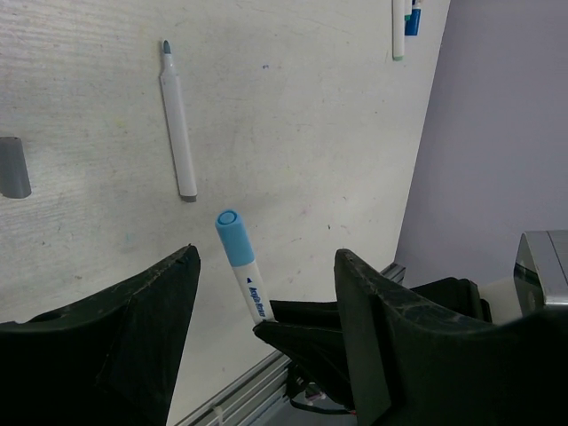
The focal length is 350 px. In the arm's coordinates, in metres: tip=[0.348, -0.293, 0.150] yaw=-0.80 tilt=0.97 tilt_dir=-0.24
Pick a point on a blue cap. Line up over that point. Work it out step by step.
Blue cap: at (230, 238)
Going straight down, the gripper lands at: (227, 238)
Gap right in the image ≈ 0.002 m
Gap up in the image ≈ -0.001 m
Image right, in the arm's axes = (cos(yaw), sin(yaw)) = (cos(-0.80), sin(-0.80)) = (0.697, -0.717)
Image up, in the arm's axes = (-sin(yaw), cos(yaw)) = (0.717, 0.697)
Move = gap right × image right + gap up × image up = 0.002 × (0.697, -0.717) + (-0.001) × (0.717, 0.697) = (0.001, -0.002) m
Target = tip + move = (0.348, -0.293) + (0.001, -0.002) = (0.349, -0.295) m
Length of the move = √(0.001² + (-0.002)²) = 0.002 m
Lined up already (within 0.02 m)? 0.002 < 0.02, so yes
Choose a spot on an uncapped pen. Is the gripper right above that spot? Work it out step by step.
Uncapped pen: at (177, 133)
Going straight down, the gripper lands at: (227, 238)
Gap right in the image ≈ 0.049 m, ignoring height (the point only appears left of the landing spot because of the viewpoint)
Gap up in the image ≈ 0.029 m
Image right, in the arm's axes = (cos(yaw), sin(yaw)) = (cos(-0.80), sin(-0.80)) = (0.697, -0.717)
Image up, in the arm's axes = (-sin(yaw), cos(yaw)) = (0.717, 0.697)
Move = gap right × image right + gap up × image up = 0.049 × (0.697, -0.717) + 0.029 × (0.717, 0.697) = (0.055, -0.015) m
Target = tip + move = (0.348, -0.293) + (0.055, -0.015) = (0.403, -0.308) m
Length of the move = √(0.055² + (-0.015)²) = 0.057 m
Lined up (within 0.02 m)? 0.057 ≥ 0.02, so no
